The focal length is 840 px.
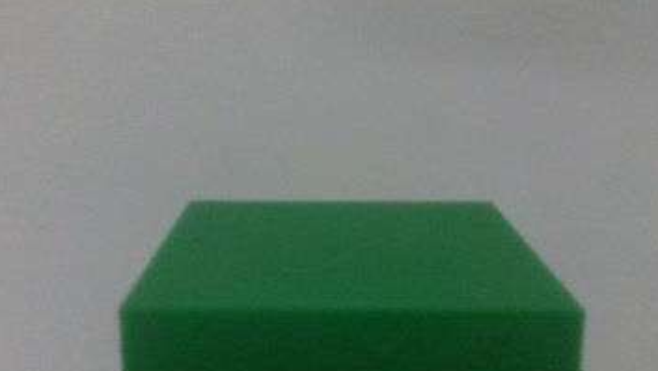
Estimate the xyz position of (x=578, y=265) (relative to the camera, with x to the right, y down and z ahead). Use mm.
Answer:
(64, 20, 215)

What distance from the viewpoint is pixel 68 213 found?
20.6 centimetres

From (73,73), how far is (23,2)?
19mm

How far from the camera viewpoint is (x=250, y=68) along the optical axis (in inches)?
8.07

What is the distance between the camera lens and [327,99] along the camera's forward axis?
20.8 centimetres

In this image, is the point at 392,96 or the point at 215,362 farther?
the point at 392,96

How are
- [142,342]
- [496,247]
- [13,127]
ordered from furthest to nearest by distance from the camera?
[13,127], [496,247], [142,342]

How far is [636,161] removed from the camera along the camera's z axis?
214 mm

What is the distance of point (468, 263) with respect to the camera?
12.0 centimetres

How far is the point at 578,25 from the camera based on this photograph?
20.9cm

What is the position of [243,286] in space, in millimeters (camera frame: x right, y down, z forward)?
(-11, 13, 107)

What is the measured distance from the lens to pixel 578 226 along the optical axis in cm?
21.5

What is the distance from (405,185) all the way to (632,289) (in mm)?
65

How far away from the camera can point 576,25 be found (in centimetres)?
20.9

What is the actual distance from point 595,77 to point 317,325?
5.47 inches

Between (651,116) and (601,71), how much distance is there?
1.7 centimetres

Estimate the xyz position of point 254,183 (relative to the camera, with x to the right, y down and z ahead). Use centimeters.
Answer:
(-1.8, 0.0, 20.9)

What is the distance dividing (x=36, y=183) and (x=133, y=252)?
2.8 centimetres

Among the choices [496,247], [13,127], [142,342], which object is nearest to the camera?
[142,342]

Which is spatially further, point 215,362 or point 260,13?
point 260,13

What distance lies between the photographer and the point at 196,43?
8.00 inches

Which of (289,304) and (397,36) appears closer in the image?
(289,304)

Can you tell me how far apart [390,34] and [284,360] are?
12.5 cm
